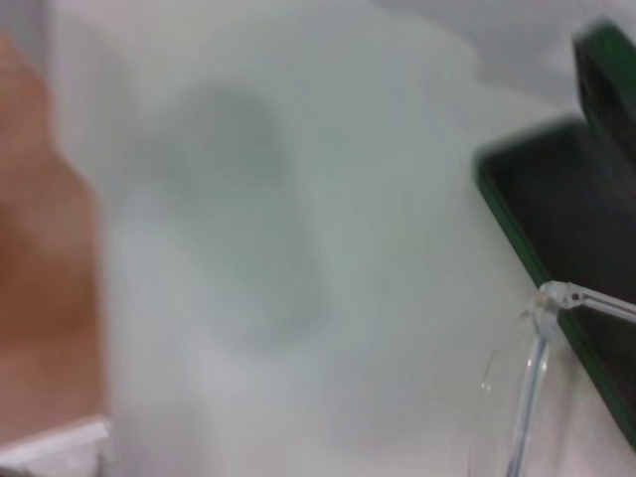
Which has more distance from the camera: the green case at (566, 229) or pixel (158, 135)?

pixel (158, 135)

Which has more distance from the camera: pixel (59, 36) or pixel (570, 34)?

pixel (59, 36)

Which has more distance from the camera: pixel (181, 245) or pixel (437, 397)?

pixel (181, 245)

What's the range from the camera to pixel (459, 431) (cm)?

approx. 28.0 centimeters

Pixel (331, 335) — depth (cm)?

approx. 31.2 centimeters

